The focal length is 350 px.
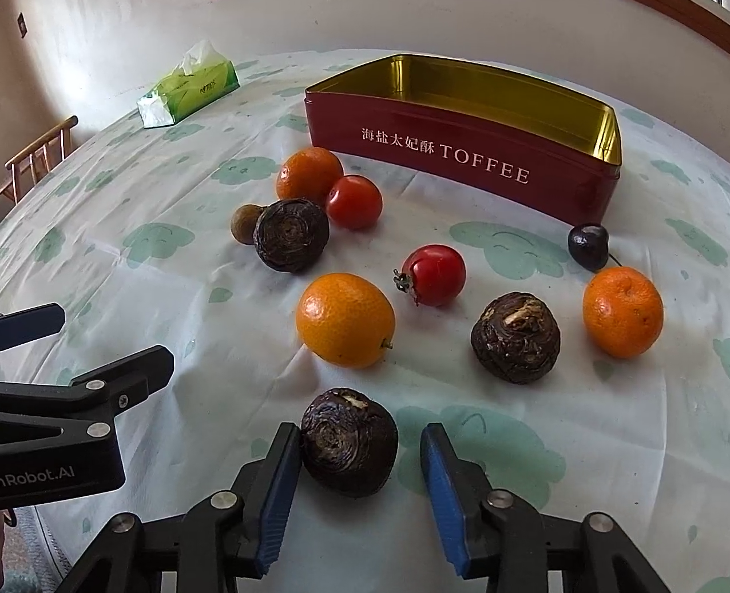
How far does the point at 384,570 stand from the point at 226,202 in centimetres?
24.3

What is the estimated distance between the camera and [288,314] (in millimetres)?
164

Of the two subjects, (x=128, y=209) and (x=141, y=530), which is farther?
(x=128, y=209)

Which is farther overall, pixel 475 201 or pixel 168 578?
pixel 475 201

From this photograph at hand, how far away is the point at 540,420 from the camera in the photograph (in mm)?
122

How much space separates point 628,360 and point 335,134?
9.85 inches

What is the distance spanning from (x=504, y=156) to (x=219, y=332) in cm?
19.1

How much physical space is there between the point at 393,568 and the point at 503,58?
0.780 metres

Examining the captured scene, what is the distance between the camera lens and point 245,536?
61 mm

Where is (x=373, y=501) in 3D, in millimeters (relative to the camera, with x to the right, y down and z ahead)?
(3, 72, 109)

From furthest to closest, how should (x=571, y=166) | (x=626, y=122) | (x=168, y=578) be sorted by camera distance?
1. (x=626, y=122)
2. (x=571, y=166)
3. (x=168, y=578)

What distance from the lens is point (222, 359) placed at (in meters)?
0.149

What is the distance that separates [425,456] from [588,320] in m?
0.098

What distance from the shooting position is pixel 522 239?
7.51 inches

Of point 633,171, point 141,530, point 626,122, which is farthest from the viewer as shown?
point 626,122

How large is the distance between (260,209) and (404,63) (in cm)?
27.4

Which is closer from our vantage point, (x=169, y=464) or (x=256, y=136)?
(x=169, y=464)

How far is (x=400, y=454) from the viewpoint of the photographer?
0.120 meters

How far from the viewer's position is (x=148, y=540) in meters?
0.055

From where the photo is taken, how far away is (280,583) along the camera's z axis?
3.51 inches

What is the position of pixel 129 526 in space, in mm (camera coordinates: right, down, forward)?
(-55, 51, 54)

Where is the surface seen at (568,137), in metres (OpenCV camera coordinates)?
(0.204, -0.168, 0.288)

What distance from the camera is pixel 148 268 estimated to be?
0.200 meters
